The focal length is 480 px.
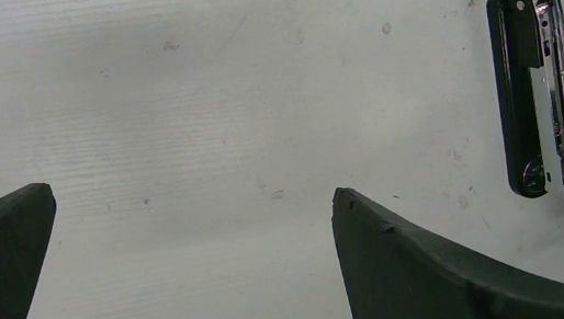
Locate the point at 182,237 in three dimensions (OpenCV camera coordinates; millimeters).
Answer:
(-66, 51, 309)

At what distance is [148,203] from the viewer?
0.965 feet

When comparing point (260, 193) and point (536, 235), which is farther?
point (536, 235)

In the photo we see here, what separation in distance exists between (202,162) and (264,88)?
61 mm

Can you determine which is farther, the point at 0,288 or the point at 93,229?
the point at 93,229

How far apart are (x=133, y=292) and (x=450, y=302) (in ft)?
0.878

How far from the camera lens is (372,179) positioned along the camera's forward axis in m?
0.342

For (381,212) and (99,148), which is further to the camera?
(99,148)

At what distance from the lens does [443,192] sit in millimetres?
364

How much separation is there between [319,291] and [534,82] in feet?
0.654

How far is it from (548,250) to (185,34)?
13.11 inches

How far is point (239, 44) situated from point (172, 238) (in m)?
0.132

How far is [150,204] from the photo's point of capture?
29.5cm

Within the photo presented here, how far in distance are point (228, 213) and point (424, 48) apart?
0.548 ft

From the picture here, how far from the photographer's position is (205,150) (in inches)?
11.66

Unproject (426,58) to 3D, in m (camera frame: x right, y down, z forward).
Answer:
(0.093, -0.067, 0.327)

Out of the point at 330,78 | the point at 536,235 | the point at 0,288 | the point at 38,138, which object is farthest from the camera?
the point at 536,235

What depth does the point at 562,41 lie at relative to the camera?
1.048 ft

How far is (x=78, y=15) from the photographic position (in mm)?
248

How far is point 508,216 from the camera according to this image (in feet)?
1.278

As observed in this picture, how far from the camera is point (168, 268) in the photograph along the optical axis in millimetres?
312

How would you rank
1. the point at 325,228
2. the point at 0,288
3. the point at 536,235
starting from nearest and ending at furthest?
the point at 0,288 → the point at 325,228 → the point at 536,235

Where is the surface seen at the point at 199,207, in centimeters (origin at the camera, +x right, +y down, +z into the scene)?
(-5.4, 3.1, 30.6)
